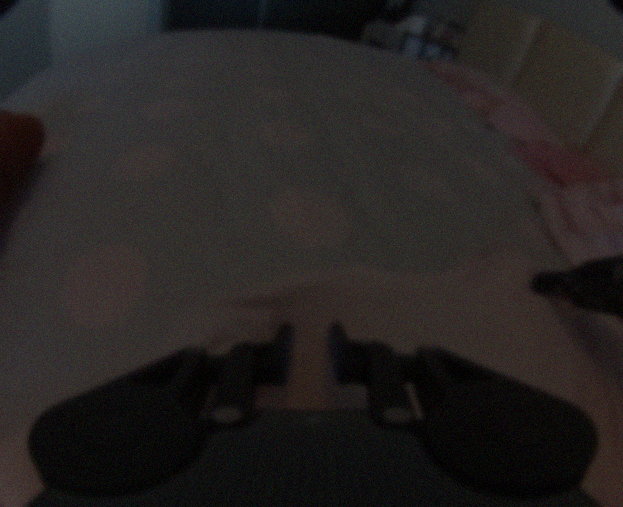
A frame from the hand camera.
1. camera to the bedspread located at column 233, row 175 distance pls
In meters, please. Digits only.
0.261
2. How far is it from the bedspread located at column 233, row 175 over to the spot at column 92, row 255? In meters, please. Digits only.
0.148
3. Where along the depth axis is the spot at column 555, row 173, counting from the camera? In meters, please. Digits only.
0.508
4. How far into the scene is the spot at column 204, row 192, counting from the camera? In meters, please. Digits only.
0.239
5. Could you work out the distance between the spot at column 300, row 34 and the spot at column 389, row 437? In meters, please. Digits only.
1.325
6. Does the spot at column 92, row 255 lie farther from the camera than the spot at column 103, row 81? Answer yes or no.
No.
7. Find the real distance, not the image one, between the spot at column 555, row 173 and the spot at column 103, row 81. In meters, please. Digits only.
1.055
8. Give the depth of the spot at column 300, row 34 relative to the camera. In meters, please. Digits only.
0.944
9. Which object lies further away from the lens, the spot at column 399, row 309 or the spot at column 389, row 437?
spot at column 399, row 309
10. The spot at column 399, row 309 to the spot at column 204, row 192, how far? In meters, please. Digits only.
0.187
